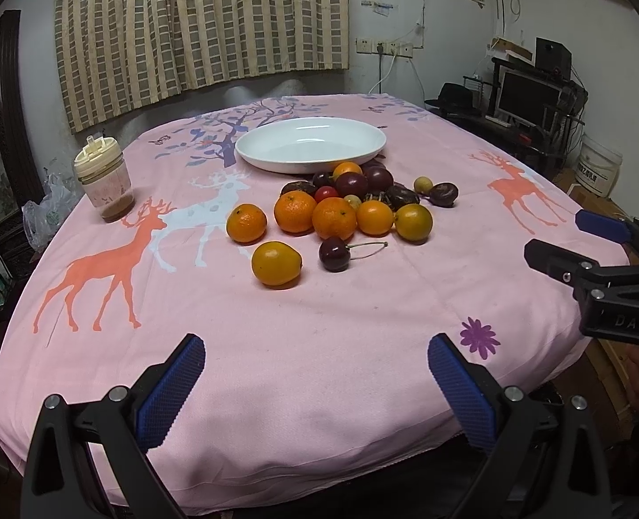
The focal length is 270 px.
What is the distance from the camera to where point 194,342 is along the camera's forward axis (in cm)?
9.7

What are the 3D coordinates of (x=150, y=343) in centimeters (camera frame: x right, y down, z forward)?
(-13.8, 6.9, 18.3)

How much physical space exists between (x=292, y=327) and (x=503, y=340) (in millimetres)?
158

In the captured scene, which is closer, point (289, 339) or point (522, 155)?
point (289, 339)

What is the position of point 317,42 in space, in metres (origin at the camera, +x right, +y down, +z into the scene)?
(-0.007, -0.967, 0.925)

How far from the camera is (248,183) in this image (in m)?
0.376

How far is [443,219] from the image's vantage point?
293 mm

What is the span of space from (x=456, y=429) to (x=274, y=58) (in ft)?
4.541

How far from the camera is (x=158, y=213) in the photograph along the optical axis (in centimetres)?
32.7

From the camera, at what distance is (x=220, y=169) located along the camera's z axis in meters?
0.421

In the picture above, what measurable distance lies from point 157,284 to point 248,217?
0.375ft

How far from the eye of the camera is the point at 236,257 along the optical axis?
258mm

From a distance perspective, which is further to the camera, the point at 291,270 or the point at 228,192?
the point at 228,192

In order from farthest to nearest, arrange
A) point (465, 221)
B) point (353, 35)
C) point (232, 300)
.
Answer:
point (353, 35) → point (465, 221) → point (232, 300)

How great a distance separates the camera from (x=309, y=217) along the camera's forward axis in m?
0.267

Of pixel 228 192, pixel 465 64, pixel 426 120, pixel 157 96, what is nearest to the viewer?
pixel 228 192

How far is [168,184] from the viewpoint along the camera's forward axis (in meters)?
0.393

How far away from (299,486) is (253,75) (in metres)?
1.328

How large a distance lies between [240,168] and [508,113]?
1656mm

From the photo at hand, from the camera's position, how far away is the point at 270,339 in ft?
0.591

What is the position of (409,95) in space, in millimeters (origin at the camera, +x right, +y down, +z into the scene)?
(516, -937, 1291)

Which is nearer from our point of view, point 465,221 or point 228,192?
point 465,221

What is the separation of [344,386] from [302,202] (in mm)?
181
